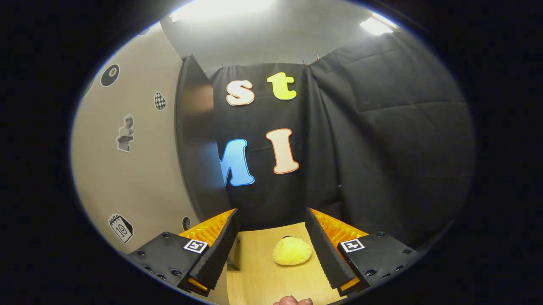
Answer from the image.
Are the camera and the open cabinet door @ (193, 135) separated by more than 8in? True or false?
true
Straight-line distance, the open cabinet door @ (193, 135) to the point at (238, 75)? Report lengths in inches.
29.0
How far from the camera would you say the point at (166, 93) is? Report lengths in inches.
7.8
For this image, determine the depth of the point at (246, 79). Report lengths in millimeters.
790
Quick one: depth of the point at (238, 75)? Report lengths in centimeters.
77.8
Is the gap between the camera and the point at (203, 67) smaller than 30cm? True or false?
false
